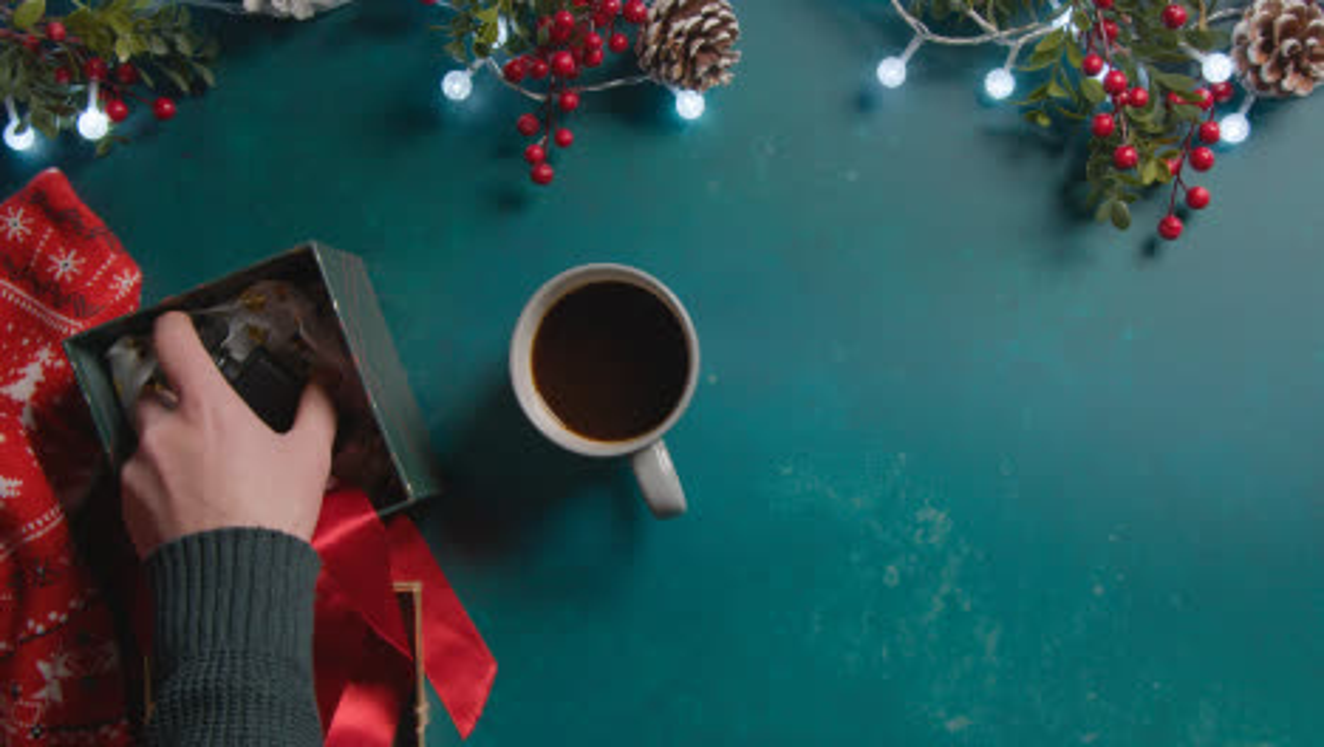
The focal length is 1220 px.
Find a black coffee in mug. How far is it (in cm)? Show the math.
Location: (609, 360)
Opposite edges: (575, 290), (646, 431)
Apparent span = √((646 − 575)² + (431 − 290)²) = 158 px
Real span ≈ 7.5 cm
Distance from the camera = focal length × real span / apparent span = 1220 × 7.5 / 158 = 57.9 cm
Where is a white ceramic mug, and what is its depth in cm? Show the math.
Location: (575, 442)
Opposite edges: (553, 278), (671, 516)
Apparent span = √((671 − 553)² + (516 − 278)²) = 266 px
Real span ≈ 12.0 cm
Distance from the camera = focal length × real span / apparent span = 1220 × 12.0 / 266 = 55.0 cm
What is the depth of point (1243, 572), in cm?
62.4
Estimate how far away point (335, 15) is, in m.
0.631
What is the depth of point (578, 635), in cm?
61.9
